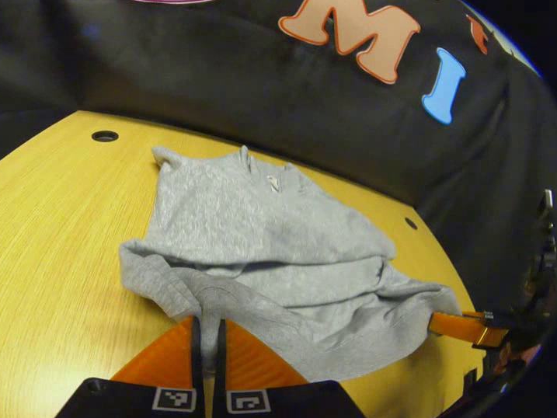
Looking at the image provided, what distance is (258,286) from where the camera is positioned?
227mm

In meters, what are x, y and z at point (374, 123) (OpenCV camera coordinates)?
(0.254, -0.241, 0.565)

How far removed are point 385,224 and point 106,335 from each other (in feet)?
1.926

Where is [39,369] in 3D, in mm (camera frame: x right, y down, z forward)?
(-164, 139, 77)

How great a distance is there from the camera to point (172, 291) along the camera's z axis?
13.9cm

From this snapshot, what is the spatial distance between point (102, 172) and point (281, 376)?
35.2 centimetres

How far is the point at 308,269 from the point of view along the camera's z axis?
27.1 cm

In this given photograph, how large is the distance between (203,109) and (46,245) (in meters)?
0.433

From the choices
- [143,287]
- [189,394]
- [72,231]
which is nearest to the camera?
[189,394]

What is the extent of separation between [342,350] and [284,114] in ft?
1.644

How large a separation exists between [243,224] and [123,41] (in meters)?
0.478

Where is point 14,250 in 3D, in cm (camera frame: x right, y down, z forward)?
(-25.1, 4.4, 13.4)

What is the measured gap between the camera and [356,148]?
609 mm

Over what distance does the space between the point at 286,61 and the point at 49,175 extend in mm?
485

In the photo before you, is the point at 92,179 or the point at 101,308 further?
the point at 92,179

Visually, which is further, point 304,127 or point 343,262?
point 304,127

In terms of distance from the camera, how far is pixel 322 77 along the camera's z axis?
0.465m

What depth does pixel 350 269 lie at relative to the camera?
297 mm

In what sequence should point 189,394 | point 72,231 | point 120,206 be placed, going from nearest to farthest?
point 189,394
point 72,231
point 120,206

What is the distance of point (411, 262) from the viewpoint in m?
0.478

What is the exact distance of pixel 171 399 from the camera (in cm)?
5.2

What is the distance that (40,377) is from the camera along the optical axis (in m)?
0.073

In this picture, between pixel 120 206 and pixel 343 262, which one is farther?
pixel 343 262
